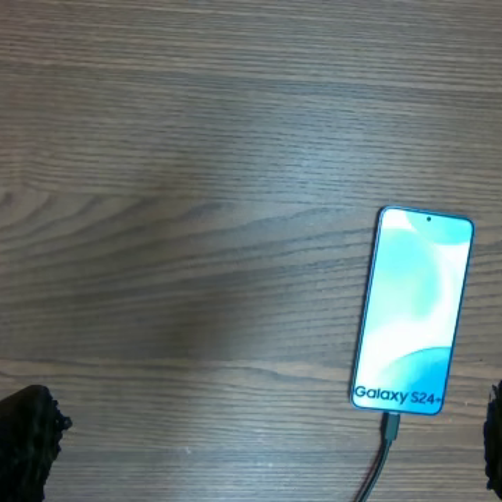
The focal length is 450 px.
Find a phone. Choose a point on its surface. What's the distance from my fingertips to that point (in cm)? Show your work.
Where the fingertips would meet: at (274, 411), depth ≈ 9.5 cm
Phone: at (424, 239), depth ≈ 34.3 cm
Forward = object depth − fingertip depth = 34.3 − 9.5 = 24.8 cm
Right of the fingertips ≈ 11.1 cm
Down from the fingertips ≈ -4.3 cm
Straight-line distance = √(forward² + right² + down²) = √(24.8² + 11.1² + (-4.3)²) = 27.5 cm
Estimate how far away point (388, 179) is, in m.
0.34
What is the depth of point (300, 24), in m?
0.33
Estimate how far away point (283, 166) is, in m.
0.34
